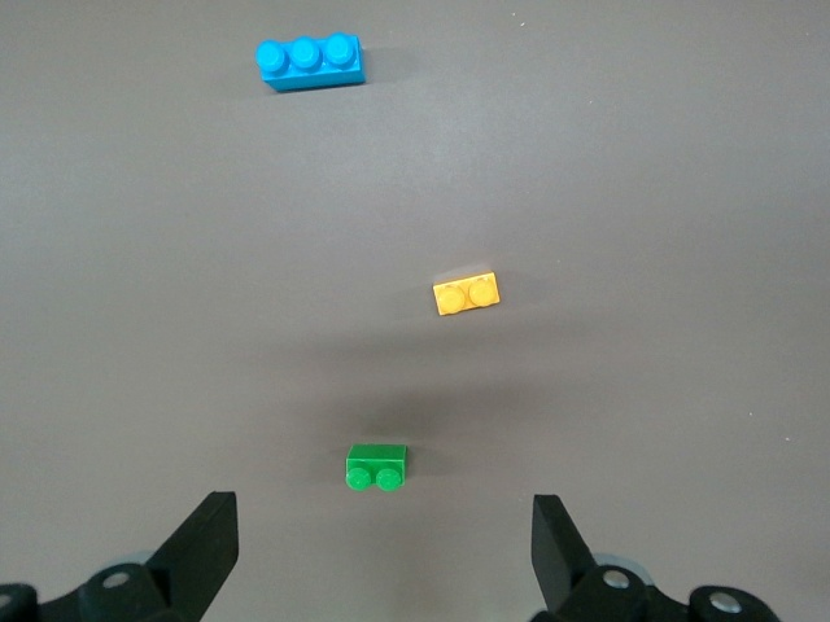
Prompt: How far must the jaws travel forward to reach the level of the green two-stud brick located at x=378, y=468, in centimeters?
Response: 36.0 cm or so.

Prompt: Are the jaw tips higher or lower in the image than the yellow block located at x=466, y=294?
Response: In the image, the jaw tips appear lower than the yellow block located at x=466, y=294.

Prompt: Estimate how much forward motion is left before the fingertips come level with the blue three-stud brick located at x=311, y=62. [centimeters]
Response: That'd be 31.5 cm.

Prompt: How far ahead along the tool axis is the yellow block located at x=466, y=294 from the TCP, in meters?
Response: 0.337 m forward.

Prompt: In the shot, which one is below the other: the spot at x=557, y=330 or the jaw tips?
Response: In the shot, the jaw tips are below the spot at x=557, y=330.

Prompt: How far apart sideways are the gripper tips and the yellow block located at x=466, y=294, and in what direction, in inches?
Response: That's 2.2 in to the right.

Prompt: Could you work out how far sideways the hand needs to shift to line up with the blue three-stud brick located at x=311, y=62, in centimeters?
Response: Maybe 8.8 cm to the left.

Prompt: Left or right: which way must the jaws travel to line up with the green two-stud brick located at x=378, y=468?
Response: Left, that's it.

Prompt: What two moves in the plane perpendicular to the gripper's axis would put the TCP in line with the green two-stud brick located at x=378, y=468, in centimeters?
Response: You'd move 3.4 cm to the left and 13.2 cm down.

